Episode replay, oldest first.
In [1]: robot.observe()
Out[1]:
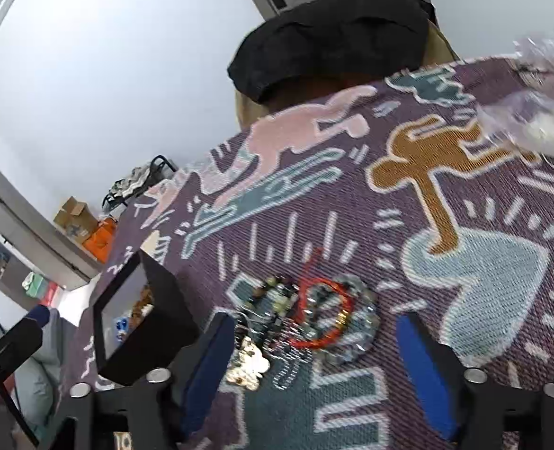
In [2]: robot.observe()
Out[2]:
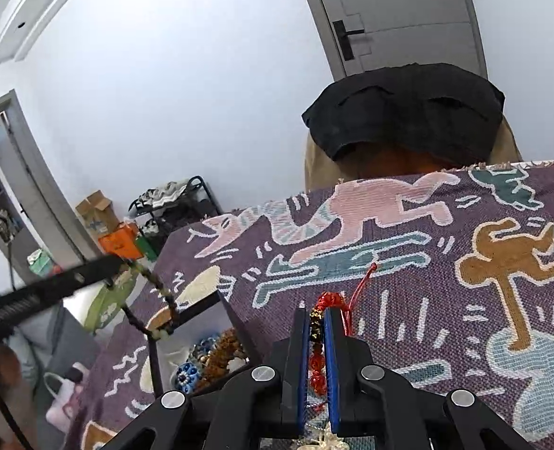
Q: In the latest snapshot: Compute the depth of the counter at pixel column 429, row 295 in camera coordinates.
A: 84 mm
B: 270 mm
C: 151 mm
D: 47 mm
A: B
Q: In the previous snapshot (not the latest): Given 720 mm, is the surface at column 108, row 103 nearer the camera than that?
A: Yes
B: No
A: B
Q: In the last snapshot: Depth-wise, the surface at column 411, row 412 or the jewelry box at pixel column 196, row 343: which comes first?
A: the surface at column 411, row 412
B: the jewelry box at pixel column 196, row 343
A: A
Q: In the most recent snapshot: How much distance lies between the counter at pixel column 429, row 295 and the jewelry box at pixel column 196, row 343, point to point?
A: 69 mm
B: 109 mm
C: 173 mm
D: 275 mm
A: D
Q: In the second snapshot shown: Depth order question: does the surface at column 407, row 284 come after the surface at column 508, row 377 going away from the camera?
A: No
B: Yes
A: B
